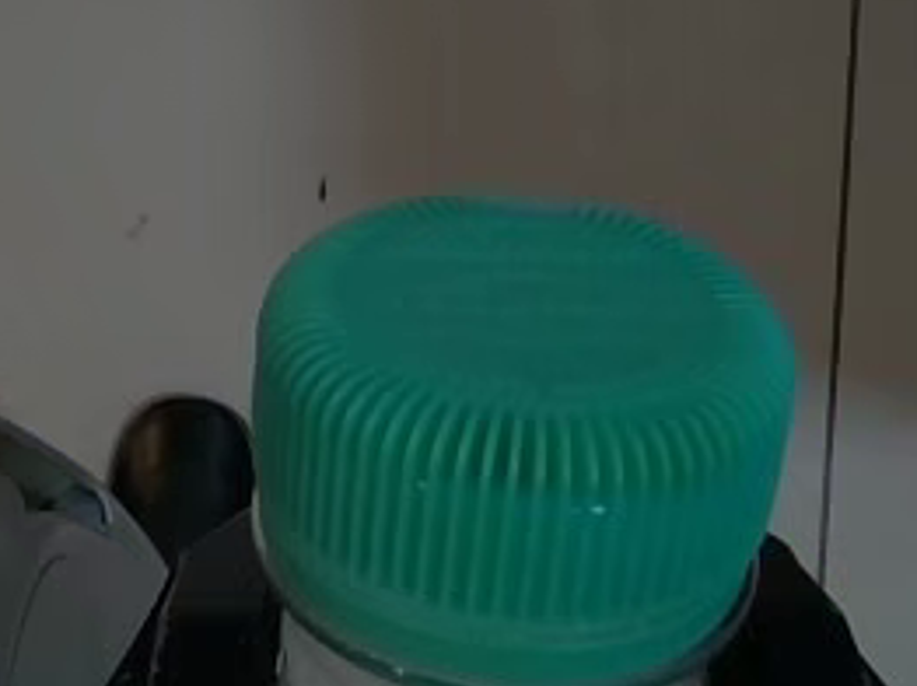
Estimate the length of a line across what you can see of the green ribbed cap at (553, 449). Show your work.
True size ≈ 2.7 cm
Endpoints: (255, 430), (779, 465)
Size in the image = sqrt((779 - 255)^2 + (465 - 430)^2) = 525 px
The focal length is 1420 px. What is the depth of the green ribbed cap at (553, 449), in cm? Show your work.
Depth = focal length * true size / size in the image = 1420 * 2.7 / 525 = 7.3 cm
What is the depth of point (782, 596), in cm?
8.5
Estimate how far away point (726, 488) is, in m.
0.069
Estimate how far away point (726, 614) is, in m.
0.076
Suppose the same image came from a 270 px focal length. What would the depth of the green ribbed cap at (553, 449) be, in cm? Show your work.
Depth = focal length * true size / size in the image = 270 * 2.7 / 525 = 1.4 cm
